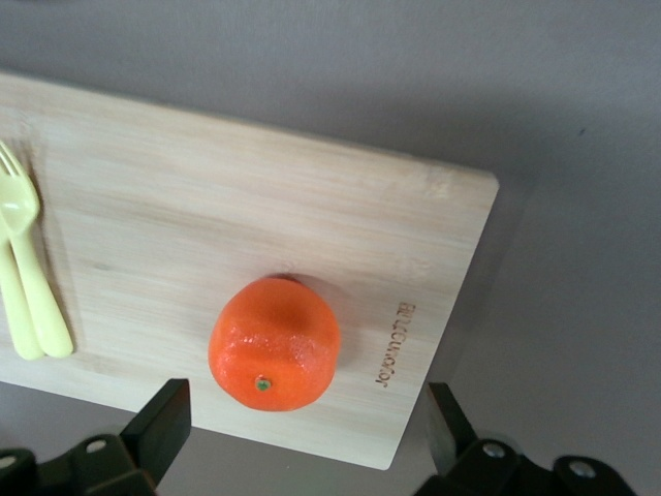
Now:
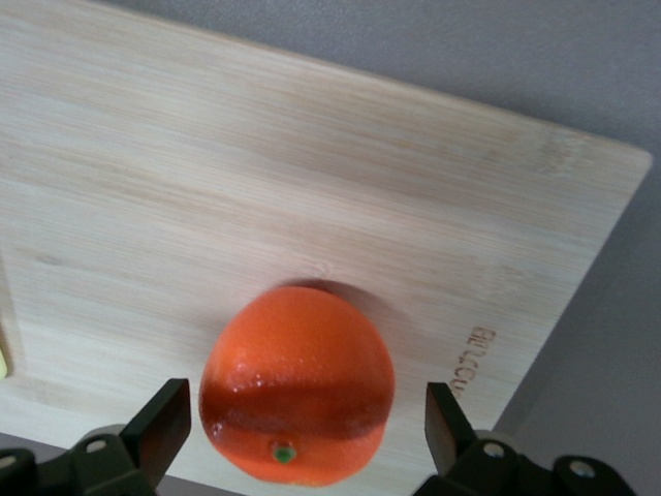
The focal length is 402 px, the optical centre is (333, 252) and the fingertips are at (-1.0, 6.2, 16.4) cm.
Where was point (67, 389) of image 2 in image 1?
[115, 361]
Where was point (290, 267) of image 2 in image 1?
[268, 265]
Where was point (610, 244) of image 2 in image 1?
[484, 241]
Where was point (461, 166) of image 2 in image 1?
[374, 193]
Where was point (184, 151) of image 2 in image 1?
[191, 190]
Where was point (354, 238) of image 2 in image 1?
[309, 243]
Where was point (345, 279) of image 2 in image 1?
[306, 272]
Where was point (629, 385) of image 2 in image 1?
[526, 342]
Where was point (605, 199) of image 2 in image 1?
[474, 211]
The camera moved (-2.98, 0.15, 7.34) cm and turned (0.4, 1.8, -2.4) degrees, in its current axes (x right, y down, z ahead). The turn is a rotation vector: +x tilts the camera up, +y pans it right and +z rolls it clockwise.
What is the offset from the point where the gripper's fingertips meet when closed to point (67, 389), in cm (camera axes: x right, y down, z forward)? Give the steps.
In image 1: (115, 361)
Lens distortion: small
Corrected for the turn = (115, 361) rotated by (-0.4, -1.8, 2.4) degrees = (93, 356)
Disparity in y = 356 - 389 = -33 px
Pixels from centre = 356 - 252 = 104 px
Depth = (focal length · move down - pixels from centre · move ahead) / disparity = (402 · 0.15 - 104 · 7.34) / (-33) = (60.3 - 763.36) / (-33) = -703.06 / (-33) = 21.3 cm
Right of the camera ≈ -14.3 cm
Down from the camera ≈ 7.3 cm
Offset = (right, down, depth) - fingertips = (-14.3, 7.3, 21.3) - (-1.0, 6.2, 16.4) = (-13.3, 1.1, 4.9) cm
Is that point where the fingertips would close? no
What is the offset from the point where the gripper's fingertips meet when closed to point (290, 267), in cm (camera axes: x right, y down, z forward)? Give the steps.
In image 1: (268, 265)
Lens distortion: small
Corrected for the turn = (268, 265) rotated by (-0.4, -1.8, 2.4) degrees = (254, 265)
Disparity in x = 254 - 290 = -36 px
Pixels from centre = 254 - 333 = -79 px
Depth = (focal length · move right - pixels from centre · move ahead) / disparity = (402 · (-2.98) - (-79) · 7.34) / (-36) = (-1197.96 - (-579.86)) / (-36) = -618.1 / (-36) = 17.2 cm
Right of the camera = (x - centre x) · depth / focal length = (290 - 333) · 17.2 / 402 = -1.8 cm
Down from the camera = (y - centre y) · depth / focal length = (267 - 252) · 17.2 / 402 = 0.6 cm
Offset = (right, down, depth) - fingertips = (-1.8, 0.6, 17.2) - (-1.0, 6.2, 16.4) = (-0.8, -5.6, 0.8) cm
Is that point where the fingertips would close? no
